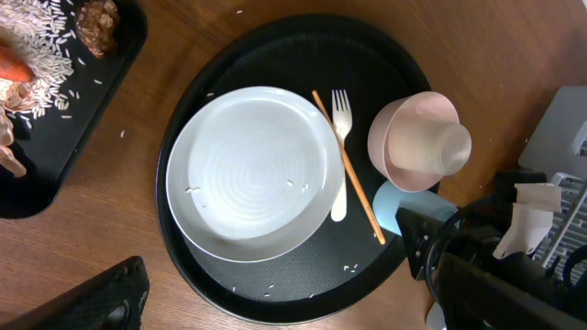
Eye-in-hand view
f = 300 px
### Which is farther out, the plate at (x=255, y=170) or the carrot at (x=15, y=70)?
the plate

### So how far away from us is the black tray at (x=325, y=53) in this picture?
32.6 centimetres

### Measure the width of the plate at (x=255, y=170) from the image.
18.7 centimetres

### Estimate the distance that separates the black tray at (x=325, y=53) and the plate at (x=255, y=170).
14.9 centimetres

